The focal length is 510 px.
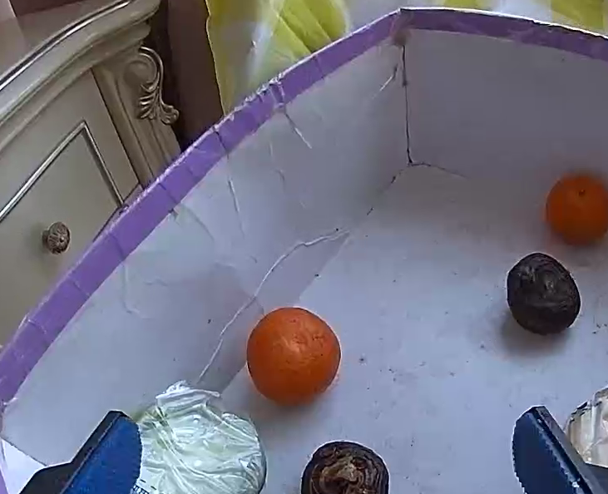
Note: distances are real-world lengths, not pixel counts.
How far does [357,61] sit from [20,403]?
0.751ft

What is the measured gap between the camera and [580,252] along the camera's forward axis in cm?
27.4

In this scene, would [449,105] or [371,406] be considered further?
[449,105]

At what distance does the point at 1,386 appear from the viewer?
144 mm

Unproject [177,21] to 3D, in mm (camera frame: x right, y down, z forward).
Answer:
(-131, -232, 480)

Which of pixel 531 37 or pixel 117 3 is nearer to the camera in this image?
pixel 531 37

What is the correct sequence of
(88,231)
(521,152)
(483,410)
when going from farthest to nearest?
(88,231) > (521,152) > (483,410)

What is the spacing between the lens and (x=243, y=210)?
23.9 centimetres

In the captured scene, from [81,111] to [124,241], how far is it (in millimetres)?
336

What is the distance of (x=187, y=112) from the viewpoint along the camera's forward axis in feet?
1.85

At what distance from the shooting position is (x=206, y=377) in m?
0.25

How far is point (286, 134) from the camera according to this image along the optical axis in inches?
9.72

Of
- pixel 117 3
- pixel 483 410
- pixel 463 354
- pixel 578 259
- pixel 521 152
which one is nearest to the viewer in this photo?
pixel 483 410

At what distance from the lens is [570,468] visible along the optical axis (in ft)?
0.26

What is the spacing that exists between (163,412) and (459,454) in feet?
0.44

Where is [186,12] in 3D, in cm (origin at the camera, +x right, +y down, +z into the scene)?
(-11.9, -23.6, 47.0)

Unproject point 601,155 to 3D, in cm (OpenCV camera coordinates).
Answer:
(17.4, -5.7, 26.4)

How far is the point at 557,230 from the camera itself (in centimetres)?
27.5

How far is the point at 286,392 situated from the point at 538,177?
0.676ft

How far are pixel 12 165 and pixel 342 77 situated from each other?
0.29 metres

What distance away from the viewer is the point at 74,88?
437 millimetres

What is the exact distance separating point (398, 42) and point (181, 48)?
30.0 centimetres
